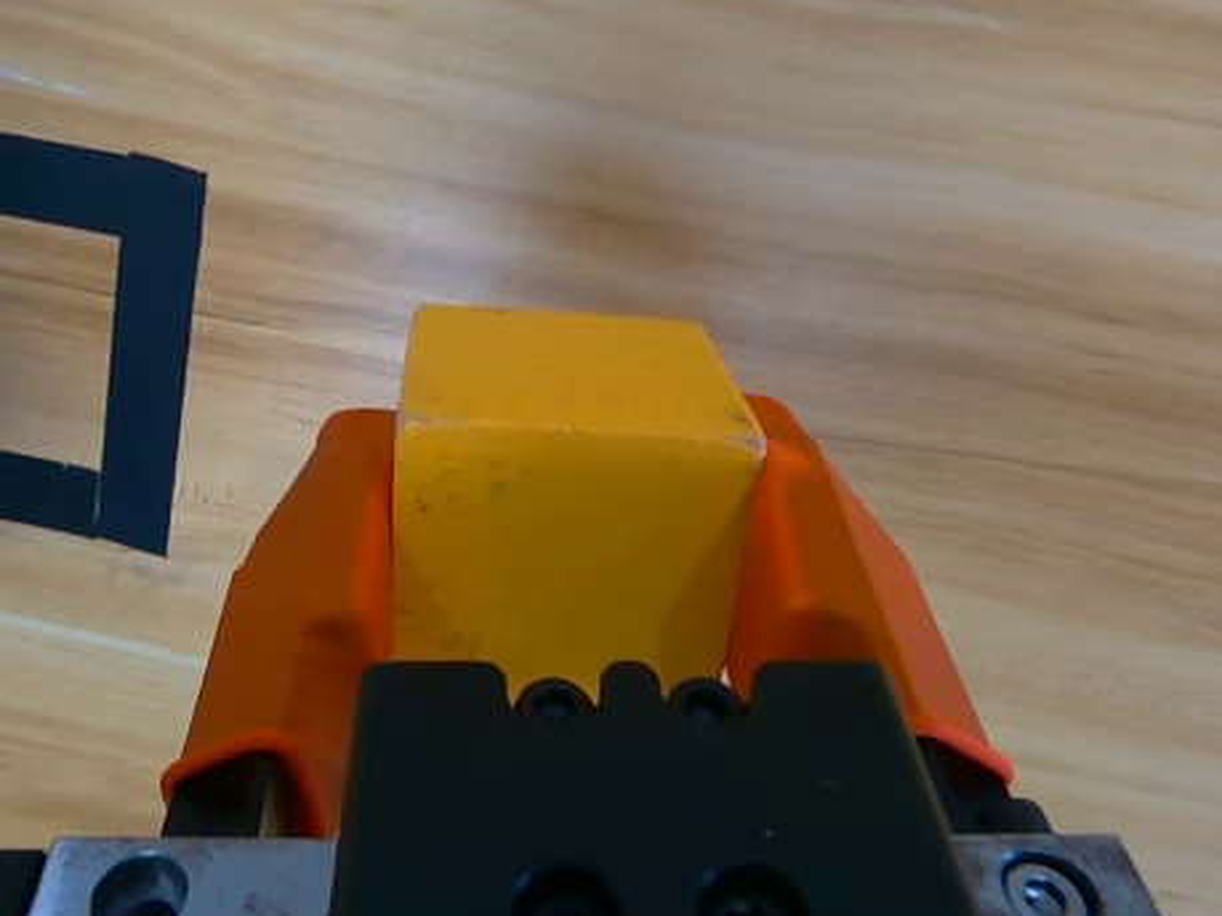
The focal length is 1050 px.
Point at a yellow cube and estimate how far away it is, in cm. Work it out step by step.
Position in the image: (579, 454)
Opposite edges: (395, 495), (741, 515)
Size in the image = sqrt((741 - 395)^2 + (515 - 495)^2) = 347 px
True size: about 4.1 cm
Distance from the camera = focal length * true size / size in the image = 1050 * 4.1 / 347 = 12.4 cm
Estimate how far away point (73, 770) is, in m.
0.30
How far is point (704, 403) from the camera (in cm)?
13.0
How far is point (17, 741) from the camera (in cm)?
29.7
